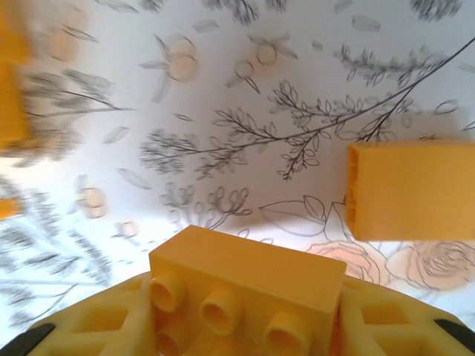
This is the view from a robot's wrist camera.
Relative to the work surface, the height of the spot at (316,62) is 0.00 m.
